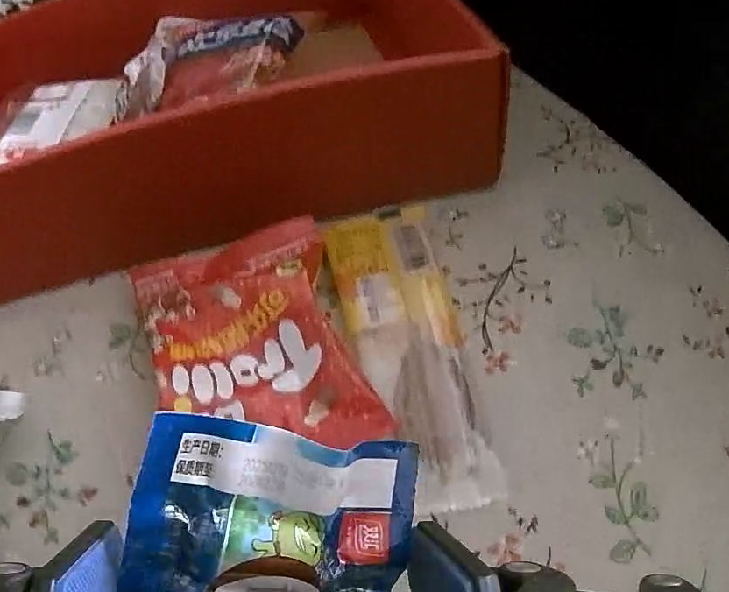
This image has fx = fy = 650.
Q: If I'm looking through this camera, how far away is the blue snack packet near (262, 574)?
A: 12.0 cm
Q: I'm trying to figure out if the spot at (244, 405) or the spot at (378, 164) is closer to the camera. Which?
A: the spot at (244, 405)
Q: Which of these is closer to the viewer: the spot at (346, 20) or the spot at (78, 405)?
A: the spot at (78, 405)
Q: does the spot at (116, 361) sit further than 57 cm away from the lens
A: no
Q: The spot at (360, 186) is how far from the camera?
A: 26.5 cm
Q: What depth would a depth sensor at the camera report for the spot at (525, 360)?
A: 23.2 cm
Q: In three-dimensional space, how far apart are the spot at (525, 360) and the blue snack packet near (262, 574)?
A: 14.0 cm
